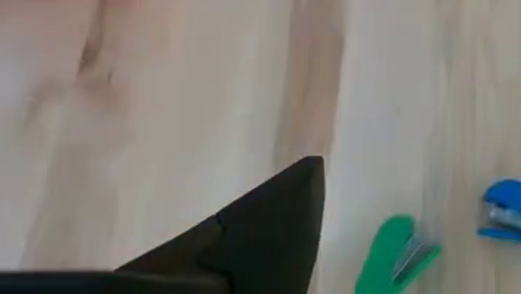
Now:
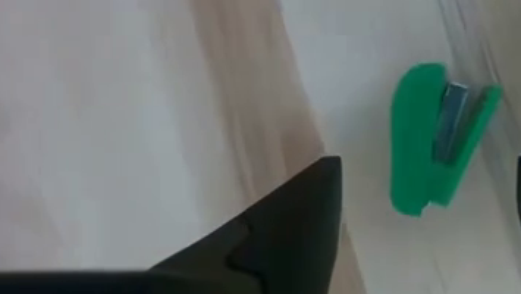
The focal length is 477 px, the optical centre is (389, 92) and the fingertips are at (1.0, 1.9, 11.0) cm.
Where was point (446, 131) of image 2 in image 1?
[401, 262]
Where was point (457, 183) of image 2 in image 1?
out of view
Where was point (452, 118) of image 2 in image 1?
[407, 257]
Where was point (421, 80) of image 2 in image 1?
[399, 222]
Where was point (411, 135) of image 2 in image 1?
[381, 255]
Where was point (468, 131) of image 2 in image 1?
[413, 267]
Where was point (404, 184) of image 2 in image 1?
[369, 282]
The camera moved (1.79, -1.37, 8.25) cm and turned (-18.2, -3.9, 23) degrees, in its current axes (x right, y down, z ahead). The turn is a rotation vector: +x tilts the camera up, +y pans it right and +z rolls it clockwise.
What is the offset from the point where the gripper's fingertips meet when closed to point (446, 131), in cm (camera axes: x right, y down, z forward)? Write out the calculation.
Match in image 1: (401, 262)
Lens distortion: small
Without the rotation = (401, 262) rotated by (18.2, 3.9, -23) degrees = (465, 85)
Shift in y = 85 − 131 = -46 px
Pixels from centre = 85 − 92 = -7 px
Depth = (focal length × move down − pixels from centre × move ahead) ÷ shift = (477 × (-1.37) − (-7) × 8.25) ÷ (-46) = (-653.49 − (-57.75)) ÷ (-46) = -595.74 ÷ (-46) = 13.0 cm
Right of the camera = (x − centre x) × depth ÷ focal length = (446 − 389) × 13.0 ÷ 477 = 1.6 cm
Down from the camera = (y − centre y) × depth ÷ focal length = (131 − 92) × 13.0 ÷ 477 = 1.1 cm
Offset = (right, down, depth) − fingertips = (1.6, 1.1, 13.0) − (1.0, 1.9, 11.0) = (0.6, -0.8, 2.0) cm
Between the fingers? no
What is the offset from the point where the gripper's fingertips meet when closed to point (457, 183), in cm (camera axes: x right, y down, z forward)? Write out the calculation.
Match in image 1: out of view, so can't triangulate
Depth by eye ≈ 11.9 cm
Right of the camera = (x − centre x) × depth ÷ focal length = (457 − 389) × 11.9 ÷ 477 = 1.7 cm
Down from the camera = (y − centre y) × depth ÷ focal length = (183 − 92) × 11.9 ÷ 477 = 2.3 cm
Offset = (right, down, depth) − fingertips = (1.7, 2.3, 11.9) − (1.0, 1.9, 11.0) = (0.7, 0.4, 0.9) cm
Between the fingers? maybe
